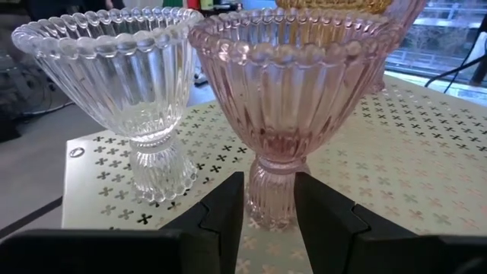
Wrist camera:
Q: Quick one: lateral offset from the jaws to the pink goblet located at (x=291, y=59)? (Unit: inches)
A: right 0.1
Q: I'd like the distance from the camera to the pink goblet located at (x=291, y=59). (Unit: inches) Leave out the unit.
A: 2.6
